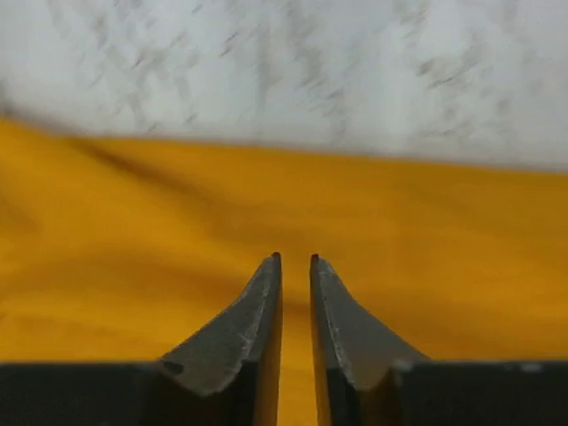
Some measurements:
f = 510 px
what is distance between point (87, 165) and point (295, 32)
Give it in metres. It comes to 0.123m.
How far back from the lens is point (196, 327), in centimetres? Roughly 25.0cm.
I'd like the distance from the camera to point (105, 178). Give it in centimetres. 25.4cm from the camera.
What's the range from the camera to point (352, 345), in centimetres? It's about 8.4cm away.
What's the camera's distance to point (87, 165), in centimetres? Maybe 25.7cm.
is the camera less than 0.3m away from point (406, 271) yep
